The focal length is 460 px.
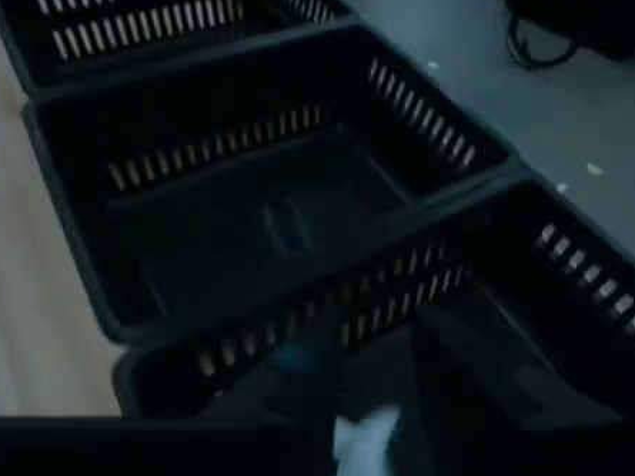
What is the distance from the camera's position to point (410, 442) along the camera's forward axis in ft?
0.514

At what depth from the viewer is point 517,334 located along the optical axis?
0.603 ft

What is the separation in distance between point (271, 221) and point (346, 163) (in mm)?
52

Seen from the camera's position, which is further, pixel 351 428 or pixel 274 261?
pixel 274 261

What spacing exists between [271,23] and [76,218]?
7.62 inches

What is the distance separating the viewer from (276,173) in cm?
22.7

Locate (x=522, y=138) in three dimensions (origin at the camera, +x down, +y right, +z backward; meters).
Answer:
(-0.311, 0.646, -1.440)

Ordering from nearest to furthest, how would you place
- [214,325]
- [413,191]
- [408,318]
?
[214,325] < [408,318] < [413,191]

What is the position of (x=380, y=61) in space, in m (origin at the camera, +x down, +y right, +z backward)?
(-0.080, 0.029, -0.211)

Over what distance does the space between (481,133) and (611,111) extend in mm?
1713

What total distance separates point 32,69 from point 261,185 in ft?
0.344

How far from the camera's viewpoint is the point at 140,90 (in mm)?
182

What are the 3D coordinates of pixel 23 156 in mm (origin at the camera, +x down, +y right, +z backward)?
(-40, -142, -227)

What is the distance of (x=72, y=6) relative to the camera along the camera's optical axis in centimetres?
24.6

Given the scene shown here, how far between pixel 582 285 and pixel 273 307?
0.108 metres

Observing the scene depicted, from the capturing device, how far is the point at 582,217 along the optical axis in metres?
0.154

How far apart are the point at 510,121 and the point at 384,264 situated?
151.6 cm

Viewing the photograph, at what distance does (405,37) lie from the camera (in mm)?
1768

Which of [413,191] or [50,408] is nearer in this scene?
[50,408]

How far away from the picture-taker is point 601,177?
1359 mm

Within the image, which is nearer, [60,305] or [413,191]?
[60,305]

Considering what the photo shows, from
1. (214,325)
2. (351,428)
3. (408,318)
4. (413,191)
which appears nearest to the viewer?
(214,325)

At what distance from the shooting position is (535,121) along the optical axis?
149.2 centimetres
